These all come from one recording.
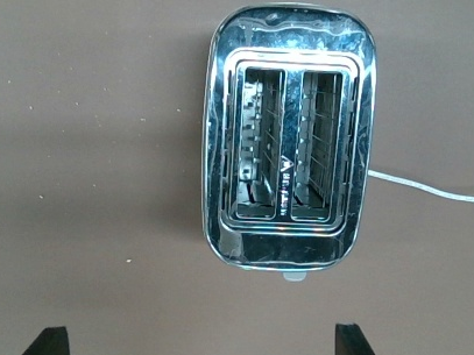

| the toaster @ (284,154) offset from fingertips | Right by 61 mm, up by 45 mm, forward by 252 mm. |
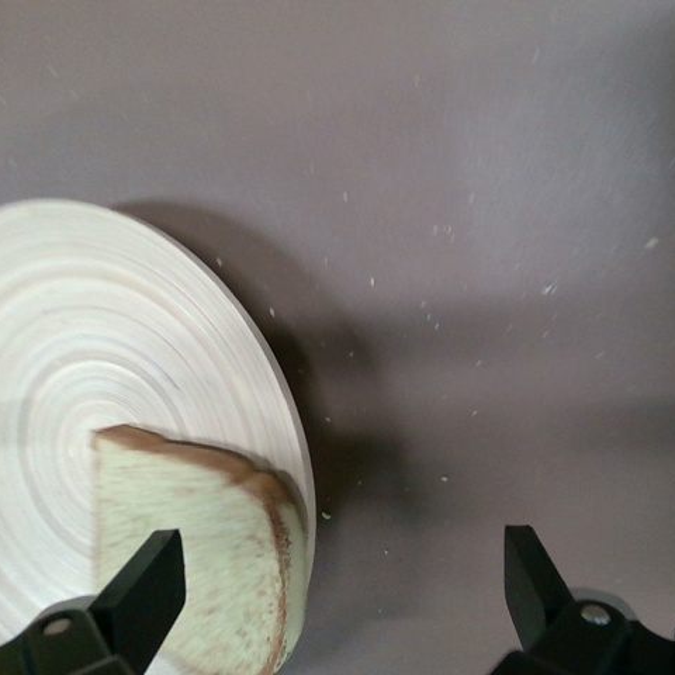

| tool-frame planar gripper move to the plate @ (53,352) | Left by 186 mm, up by 33 mm. |
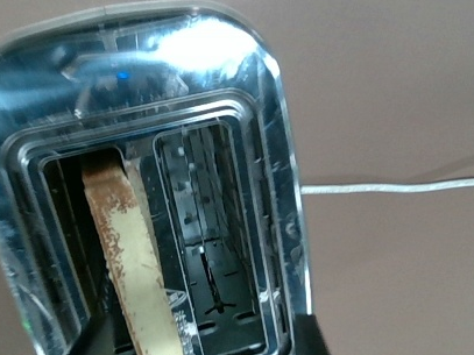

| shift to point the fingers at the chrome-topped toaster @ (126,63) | Left by 34 mm, up by 101 mm. |
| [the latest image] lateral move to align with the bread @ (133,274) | Left by 35 mm. |
